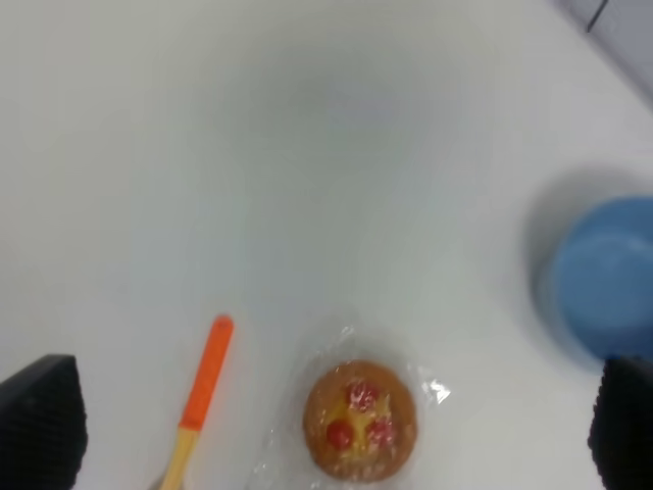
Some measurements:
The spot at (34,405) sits 10.0 cm from the camera.
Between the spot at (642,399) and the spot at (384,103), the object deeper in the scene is the spot at (384,103).
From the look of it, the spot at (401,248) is 43.9 cm from the camera.
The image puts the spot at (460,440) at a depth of 40.7 cm.
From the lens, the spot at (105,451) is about 41.5 cm away.
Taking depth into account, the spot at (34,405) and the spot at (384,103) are 40.3 cm apart.
